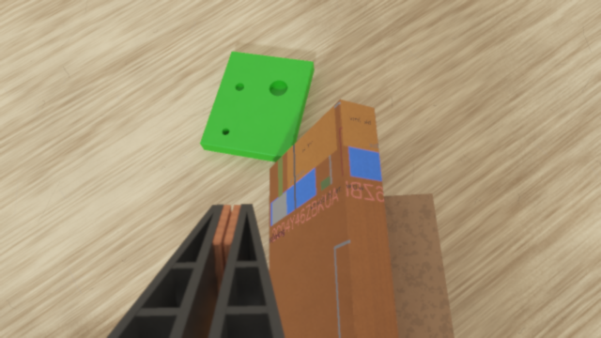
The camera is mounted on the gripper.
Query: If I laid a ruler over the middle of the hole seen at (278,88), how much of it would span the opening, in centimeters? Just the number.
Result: 1.2
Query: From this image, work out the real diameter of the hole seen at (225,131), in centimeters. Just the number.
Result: 0.5
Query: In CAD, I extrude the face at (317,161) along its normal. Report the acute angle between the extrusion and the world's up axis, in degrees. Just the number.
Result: 59
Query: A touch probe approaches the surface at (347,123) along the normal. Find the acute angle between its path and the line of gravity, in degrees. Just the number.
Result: 31
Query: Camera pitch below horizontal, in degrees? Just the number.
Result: 66
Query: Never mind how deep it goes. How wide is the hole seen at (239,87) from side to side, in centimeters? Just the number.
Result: 0.6
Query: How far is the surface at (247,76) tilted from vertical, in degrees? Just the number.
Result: 90
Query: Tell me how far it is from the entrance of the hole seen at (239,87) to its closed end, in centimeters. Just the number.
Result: 0.3
